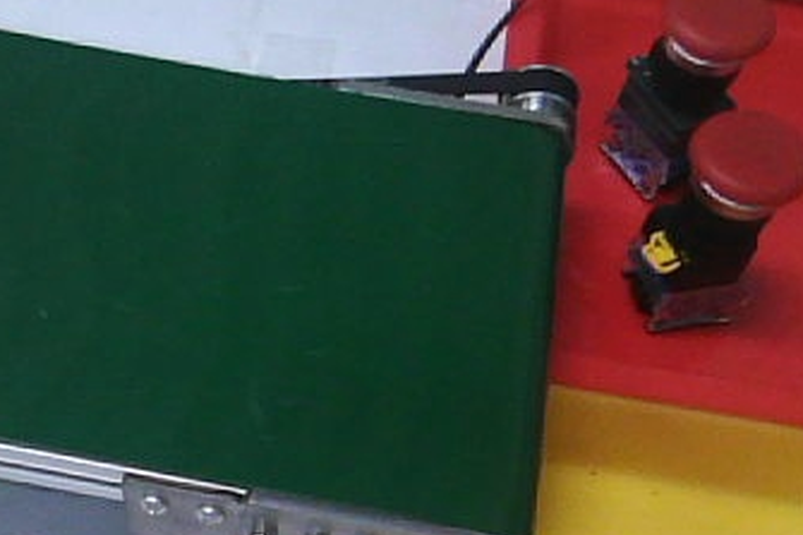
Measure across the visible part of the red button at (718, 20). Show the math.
True size ≈ 3.5 cm
Edge pixels: (667, 20), (773, 20)
Size in the image = 773 − 667 = 106 px
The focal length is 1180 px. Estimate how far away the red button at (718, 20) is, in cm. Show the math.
Depth = focal length × true size ÷ size in the image = 1180 × 3.5 ÷ 106 = 39.0 cm
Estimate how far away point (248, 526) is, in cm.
32.2
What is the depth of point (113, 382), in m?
0.33
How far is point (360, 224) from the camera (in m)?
0.36
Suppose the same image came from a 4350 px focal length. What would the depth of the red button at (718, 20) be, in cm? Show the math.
Depth = focal length × true size ÷ size in the image = 4350 × 3.5 ÷ 106 = 143.6 cm
